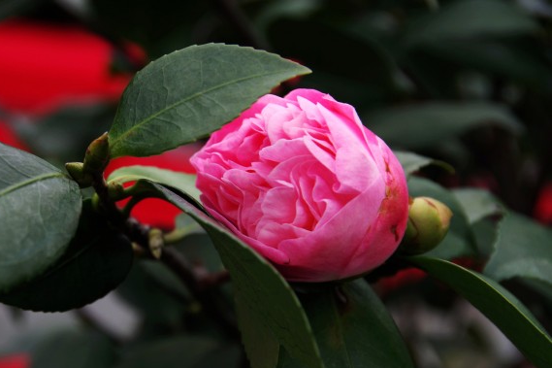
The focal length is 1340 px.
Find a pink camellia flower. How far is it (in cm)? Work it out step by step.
Location: (305, 186)
Edge pixels: (211, 136), (400, 239)
Size in the image = √((400 − 211)² + (239 − 136)²) = 215 px
True size ≈ 6.0 cm
Distance = focal length × true size ÷ size in the image = 1340 × 6.0 ÷ 215 = 37.4 cm
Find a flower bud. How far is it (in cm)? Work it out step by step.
Location: (425, 225)
Edge pixels: (410, 253), (438, 200)
Size in the image = √((438 − 410)² + (253 − 200)²) = 60 px
True size ≈ 1.8 cm
Distance = focal length × true size ÷ size in the image = 1340 × 1.8 ÷ 60 = 40.2 cm
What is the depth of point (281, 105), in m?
0.39
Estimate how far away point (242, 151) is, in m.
0.39
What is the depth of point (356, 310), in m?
0.40
